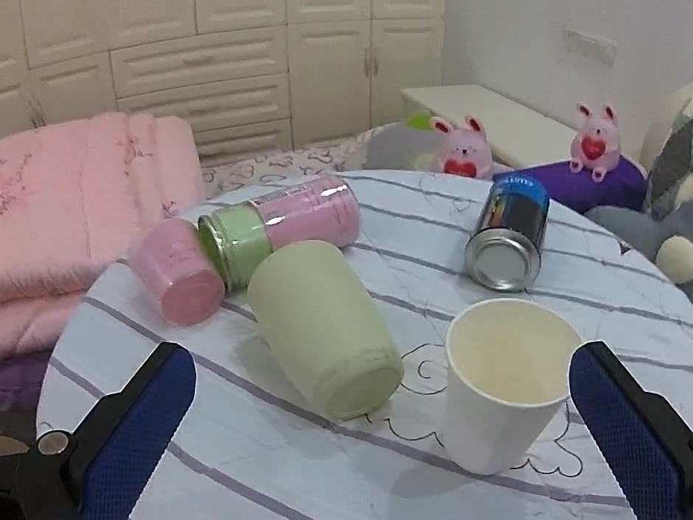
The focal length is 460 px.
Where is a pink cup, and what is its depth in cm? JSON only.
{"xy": [166, 257], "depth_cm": 31.8}
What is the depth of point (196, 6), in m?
1.644
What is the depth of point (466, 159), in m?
0.774
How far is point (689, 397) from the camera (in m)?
0.258
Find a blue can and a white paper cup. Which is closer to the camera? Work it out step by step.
Blue can: pixel (501, 257), depth ≈ 35.8 cm
White paper cup: pixel (509, 350), depth ≈ 22.9 cm
Comparison: 22.9 < 35.8
Answer: white paper cup
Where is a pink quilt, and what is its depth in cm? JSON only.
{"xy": [40, 214], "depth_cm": 77.2}
